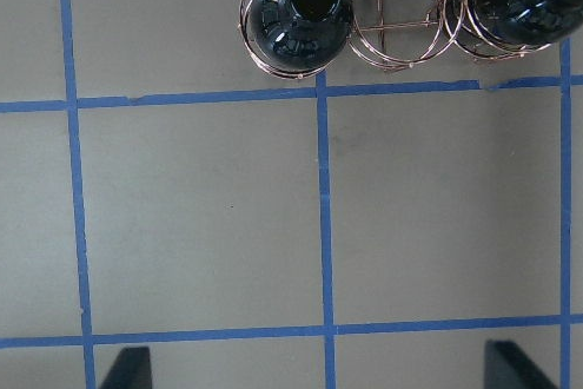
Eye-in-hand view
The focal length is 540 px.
How far is the basket @ [388, 1] beyond where the jaws currently end, along the gripper axis? -> 0.380 m
Homework: in the wrist camera image, how far above or below the gripper axis is the basket @ [388, 1]? -> Up by 0.170 m
The basket @ [388, 1] is to the right of the end effector, true? -> Yes
